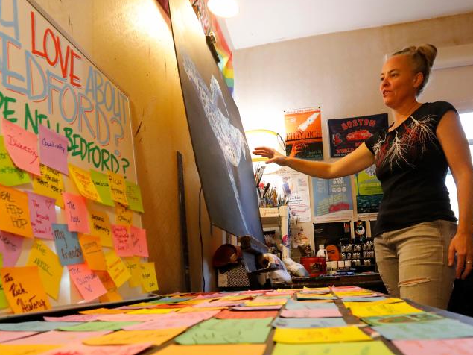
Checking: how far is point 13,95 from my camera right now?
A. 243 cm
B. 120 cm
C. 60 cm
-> C
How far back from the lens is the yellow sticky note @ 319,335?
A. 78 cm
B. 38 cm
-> B
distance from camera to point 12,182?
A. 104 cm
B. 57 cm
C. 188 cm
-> B
